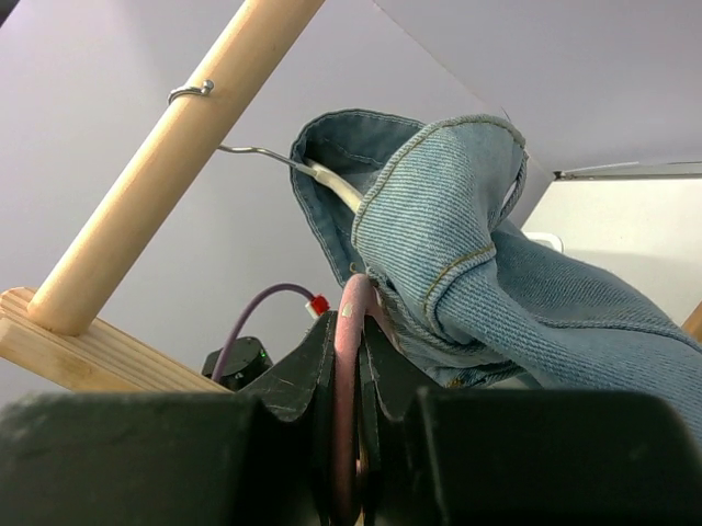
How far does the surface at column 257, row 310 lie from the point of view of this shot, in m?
It's about 0.827 m away.

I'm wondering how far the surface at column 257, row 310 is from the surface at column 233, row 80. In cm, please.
approx 66.7 cm

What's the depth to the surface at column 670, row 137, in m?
Close to 0.661 m.

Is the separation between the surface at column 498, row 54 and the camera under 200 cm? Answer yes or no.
Yes.

